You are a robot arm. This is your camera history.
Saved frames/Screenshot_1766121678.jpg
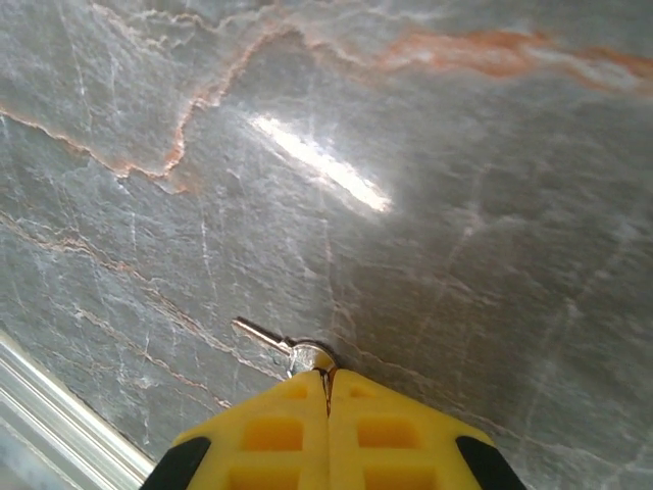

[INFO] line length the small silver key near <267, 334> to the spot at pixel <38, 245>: 8.5 centimetres.
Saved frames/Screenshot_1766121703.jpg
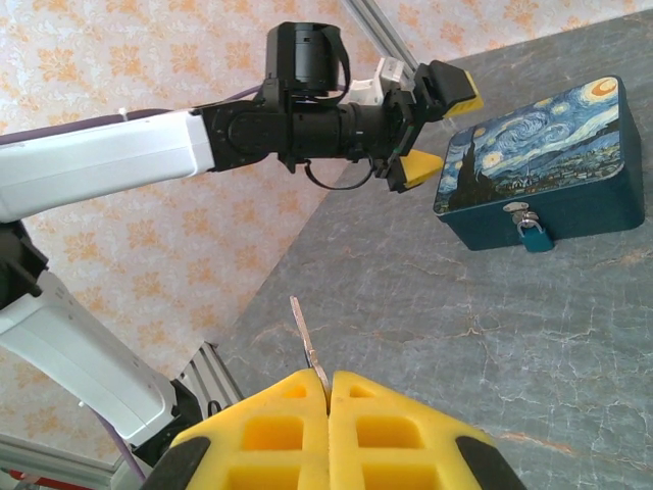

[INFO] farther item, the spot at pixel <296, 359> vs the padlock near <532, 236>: The spot at pixel <296, 359>.
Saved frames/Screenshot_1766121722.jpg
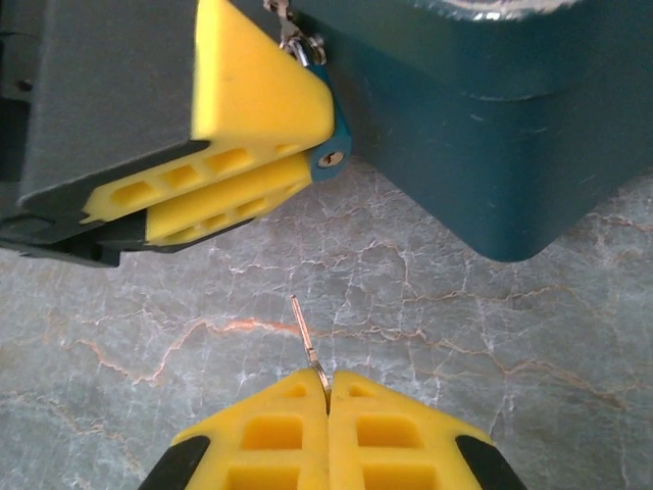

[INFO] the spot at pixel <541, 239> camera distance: 10.7 centimetres.
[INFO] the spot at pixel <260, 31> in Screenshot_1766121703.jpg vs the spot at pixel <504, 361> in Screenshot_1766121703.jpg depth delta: 37.0 centimetres.
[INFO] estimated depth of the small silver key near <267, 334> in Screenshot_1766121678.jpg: 9.8 centimetres.
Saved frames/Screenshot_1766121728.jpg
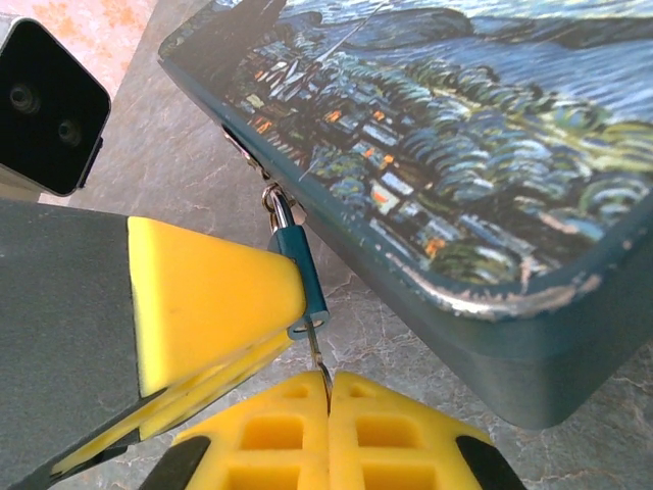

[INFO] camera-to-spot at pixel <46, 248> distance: 7.8 centimetres.
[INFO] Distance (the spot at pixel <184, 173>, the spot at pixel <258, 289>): 30.0 centimetres.
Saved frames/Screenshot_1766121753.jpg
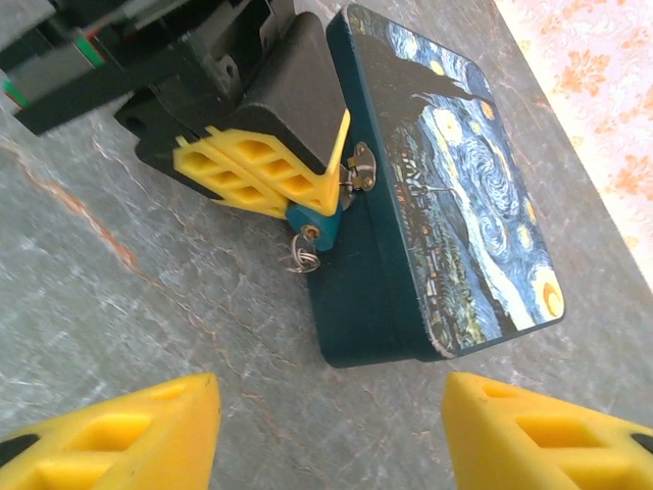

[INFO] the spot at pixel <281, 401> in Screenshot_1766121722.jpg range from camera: 7.6 centimetres.
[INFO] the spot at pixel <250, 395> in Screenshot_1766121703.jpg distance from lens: 58.8 centimetres.
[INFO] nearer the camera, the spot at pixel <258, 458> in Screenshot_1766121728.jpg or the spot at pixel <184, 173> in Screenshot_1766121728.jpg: The spot at pixel <258, 458> in Screenshot_1766121728.jpg.
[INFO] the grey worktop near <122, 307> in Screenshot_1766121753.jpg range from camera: 17.9 centimetres.
